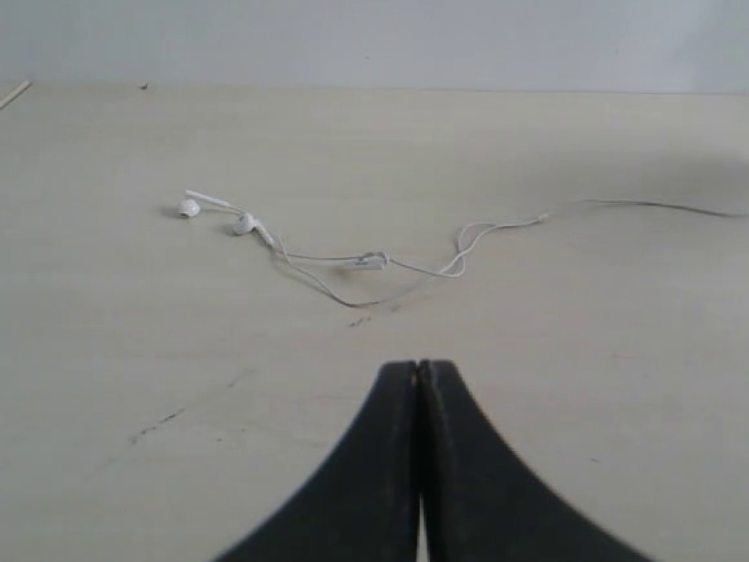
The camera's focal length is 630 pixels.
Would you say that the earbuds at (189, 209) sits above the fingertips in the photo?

Yes.

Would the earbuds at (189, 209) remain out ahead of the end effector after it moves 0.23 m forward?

Yes

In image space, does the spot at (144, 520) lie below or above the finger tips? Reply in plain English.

The spot at (144, 520) appears below the finger tips in the picture.

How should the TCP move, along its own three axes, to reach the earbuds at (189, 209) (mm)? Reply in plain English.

In the gripper's own frame, the offset from the fingertips to the earbuds at (189, 209) is 163 mm left, 72 mm down and 341 mm forward.

